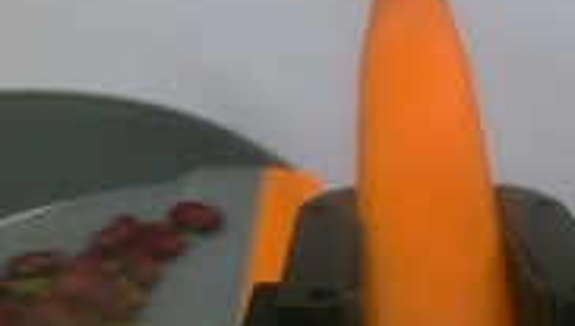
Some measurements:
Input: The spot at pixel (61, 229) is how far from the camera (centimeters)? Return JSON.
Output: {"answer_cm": 19.3}
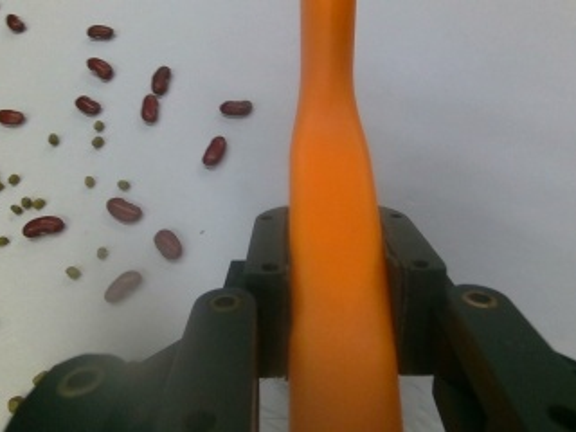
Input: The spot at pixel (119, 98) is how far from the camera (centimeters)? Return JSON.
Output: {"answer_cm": 20.5}
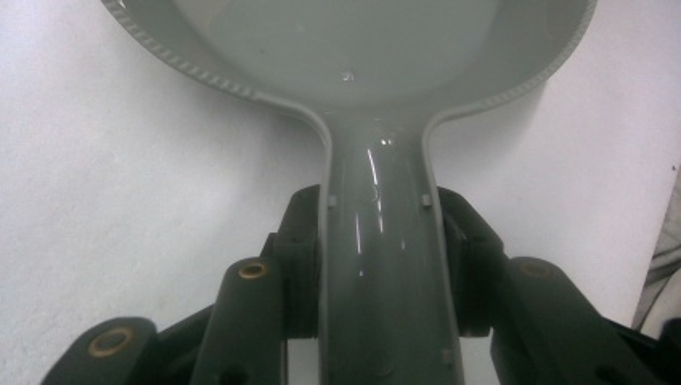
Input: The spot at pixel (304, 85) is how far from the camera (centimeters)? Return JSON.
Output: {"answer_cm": 14.5}
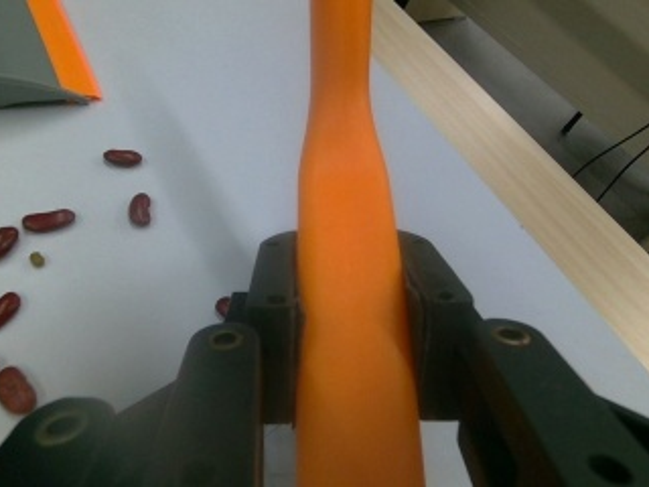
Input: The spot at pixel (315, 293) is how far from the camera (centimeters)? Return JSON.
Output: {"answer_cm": 8.1}
